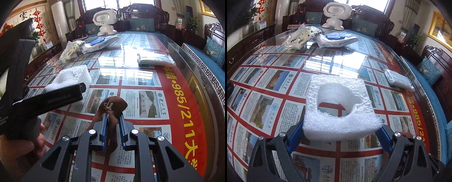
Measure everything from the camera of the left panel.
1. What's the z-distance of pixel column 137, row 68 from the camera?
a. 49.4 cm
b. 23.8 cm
b
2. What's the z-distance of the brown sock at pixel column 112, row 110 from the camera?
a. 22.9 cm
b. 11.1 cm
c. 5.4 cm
b
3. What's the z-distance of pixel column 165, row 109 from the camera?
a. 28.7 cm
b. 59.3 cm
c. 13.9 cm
c
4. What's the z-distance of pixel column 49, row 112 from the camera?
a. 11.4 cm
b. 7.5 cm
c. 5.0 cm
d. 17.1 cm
d
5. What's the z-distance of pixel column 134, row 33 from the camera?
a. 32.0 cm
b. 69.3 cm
b
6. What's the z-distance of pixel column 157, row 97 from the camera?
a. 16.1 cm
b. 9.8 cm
a
